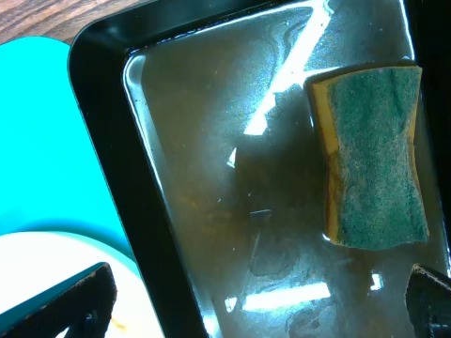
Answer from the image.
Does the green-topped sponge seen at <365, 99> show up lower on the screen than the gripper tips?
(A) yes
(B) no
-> B
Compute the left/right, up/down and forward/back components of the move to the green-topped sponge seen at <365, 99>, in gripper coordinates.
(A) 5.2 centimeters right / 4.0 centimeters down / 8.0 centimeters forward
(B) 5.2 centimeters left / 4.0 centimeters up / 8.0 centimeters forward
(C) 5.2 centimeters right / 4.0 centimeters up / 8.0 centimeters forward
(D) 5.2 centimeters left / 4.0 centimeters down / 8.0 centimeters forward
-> C
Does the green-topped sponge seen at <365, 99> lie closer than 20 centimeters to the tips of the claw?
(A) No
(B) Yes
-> B
